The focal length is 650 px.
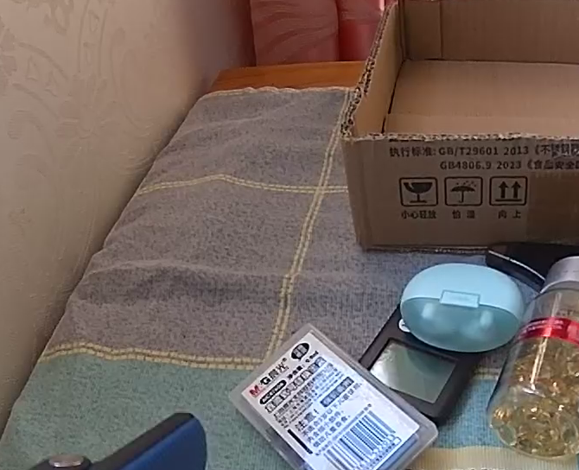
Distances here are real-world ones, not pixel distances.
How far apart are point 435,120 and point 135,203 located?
22.0cm

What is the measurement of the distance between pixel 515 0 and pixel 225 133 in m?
0.262

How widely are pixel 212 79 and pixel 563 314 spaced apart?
18.45 inches

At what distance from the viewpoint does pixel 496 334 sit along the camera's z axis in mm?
282

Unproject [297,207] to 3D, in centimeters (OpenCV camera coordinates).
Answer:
(0.5, -1.8, 41.9)

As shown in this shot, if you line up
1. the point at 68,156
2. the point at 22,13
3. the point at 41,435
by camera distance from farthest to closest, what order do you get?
the point at 68,156 > the point at 22,13 > the point at 41,435

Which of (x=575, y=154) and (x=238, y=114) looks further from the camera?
(x=238, y=114)

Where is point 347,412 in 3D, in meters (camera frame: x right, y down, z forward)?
(0.024, 0.077, 0.272)

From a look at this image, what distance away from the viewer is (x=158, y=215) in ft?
1.388

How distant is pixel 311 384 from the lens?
288 mm

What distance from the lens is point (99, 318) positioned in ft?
1.188

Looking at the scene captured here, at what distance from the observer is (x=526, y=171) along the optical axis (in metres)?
0.317

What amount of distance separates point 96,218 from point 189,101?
0.187 metres

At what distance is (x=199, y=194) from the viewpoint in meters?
0.431

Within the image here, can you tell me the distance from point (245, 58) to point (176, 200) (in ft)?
1.106

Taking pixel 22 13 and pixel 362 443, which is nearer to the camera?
pixel 362 443

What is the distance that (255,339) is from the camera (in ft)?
1.112

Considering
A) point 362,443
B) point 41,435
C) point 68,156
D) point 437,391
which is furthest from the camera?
point 68,156

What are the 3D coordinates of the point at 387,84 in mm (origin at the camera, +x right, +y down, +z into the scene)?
(70, -112, 465)

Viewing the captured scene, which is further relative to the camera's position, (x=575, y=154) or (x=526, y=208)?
(x=526, y=208)

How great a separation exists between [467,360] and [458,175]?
0.098m

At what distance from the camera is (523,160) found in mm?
314

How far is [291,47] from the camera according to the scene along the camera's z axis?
2.255ft
